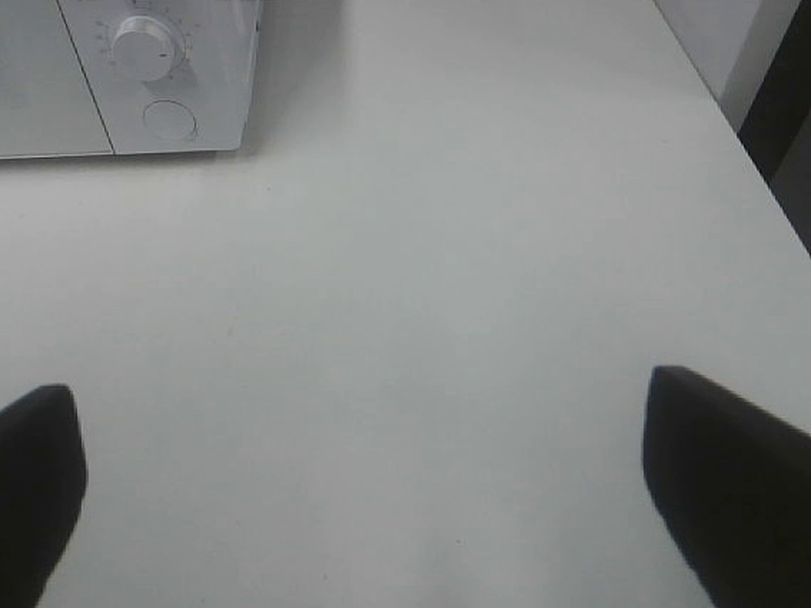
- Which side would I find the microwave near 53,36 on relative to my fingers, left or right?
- Left for the microwave near 53,36.
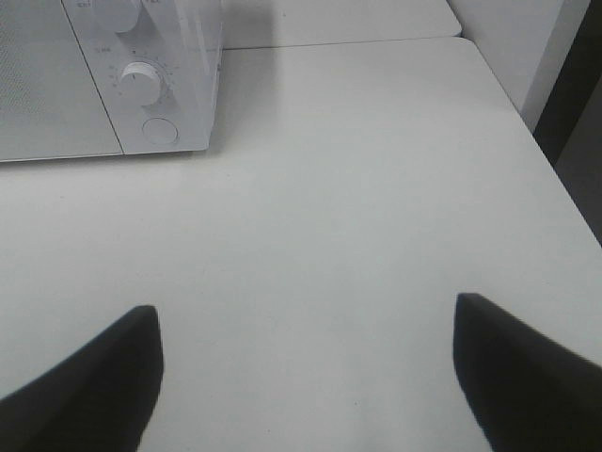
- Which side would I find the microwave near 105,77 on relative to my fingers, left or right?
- Left for the microwave near 105,77.
